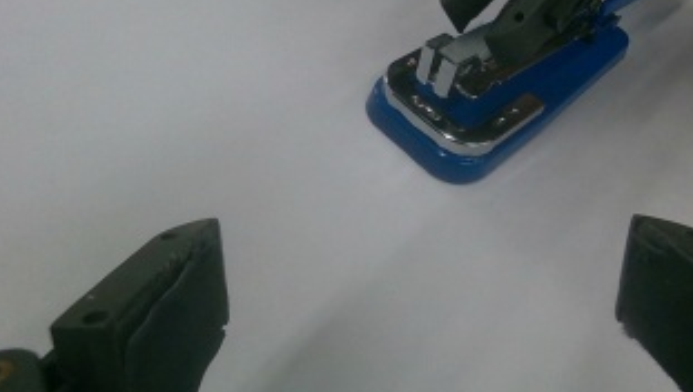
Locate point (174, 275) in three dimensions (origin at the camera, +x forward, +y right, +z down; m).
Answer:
(0.076, -0.027, 0.012)

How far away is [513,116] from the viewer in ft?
0.60

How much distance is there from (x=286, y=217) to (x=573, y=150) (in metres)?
0.12

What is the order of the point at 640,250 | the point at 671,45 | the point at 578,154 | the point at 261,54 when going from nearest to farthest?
the point at 640,250
the point at 578,154
the point at 261,54
the point at 671,45

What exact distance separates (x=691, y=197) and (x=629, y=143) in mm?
32

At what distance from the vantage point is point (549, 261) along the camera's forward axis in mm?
164

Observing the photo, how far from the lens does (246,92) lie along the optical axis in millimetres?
201

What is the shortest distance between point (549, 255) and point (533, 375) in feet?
0.14

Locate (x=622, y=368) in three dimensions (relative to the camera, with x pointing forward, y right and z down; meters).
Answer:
(0.144, 0.086, 0.054)

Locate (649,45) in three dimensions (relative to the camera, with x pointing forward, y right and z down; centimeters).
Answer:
(24.3, 15.7, -7.8)

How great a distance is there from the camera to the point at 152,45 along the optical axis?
0.21 metres

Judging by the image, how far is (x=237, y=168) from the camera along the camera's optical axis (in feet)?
0.58

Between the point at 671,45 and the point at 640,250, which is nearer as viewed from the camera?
the point at 640,250

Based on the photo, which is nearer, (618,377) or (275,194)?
(618,377)

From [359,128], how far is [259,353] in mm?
96

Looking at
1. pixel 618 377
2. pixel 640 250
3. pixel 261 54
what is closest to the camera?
pixel 640 250

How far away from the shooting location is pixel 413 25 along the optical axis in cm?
23.6

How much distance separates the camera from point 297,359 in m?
0.14

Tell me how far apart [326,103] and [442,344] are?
107mm

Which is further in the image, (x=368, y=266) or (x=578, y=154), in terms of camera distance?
(x=578, y=154)

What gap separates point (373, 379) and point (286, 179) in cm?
7.7

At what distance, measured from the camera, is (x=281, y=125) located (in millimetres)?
192

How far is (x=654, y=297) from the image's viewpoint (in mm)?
80
